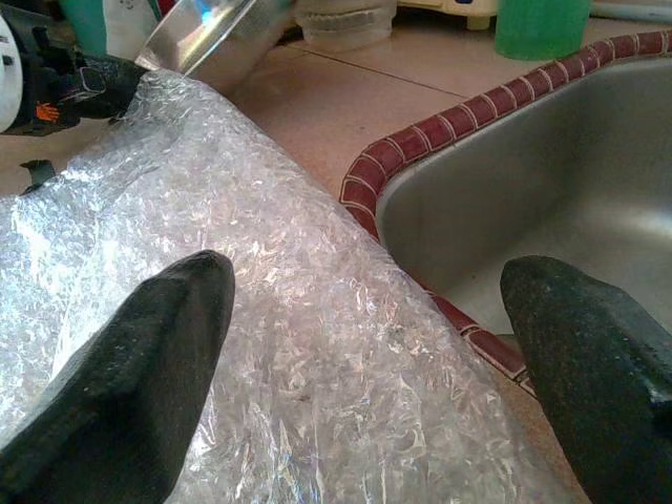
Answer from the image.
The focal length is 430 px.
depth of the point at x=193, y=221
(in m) 0.139 m
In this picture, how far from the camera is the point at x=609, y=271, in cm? 32.5 cm
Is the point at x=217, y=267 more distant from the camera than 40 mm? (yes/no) yes
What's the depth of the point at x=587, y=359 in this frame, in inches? 2.7 in
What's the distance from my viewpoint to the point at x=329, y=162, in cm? 21.0 cm
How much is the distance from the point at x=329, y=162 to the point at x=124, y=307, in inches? 6.1 in
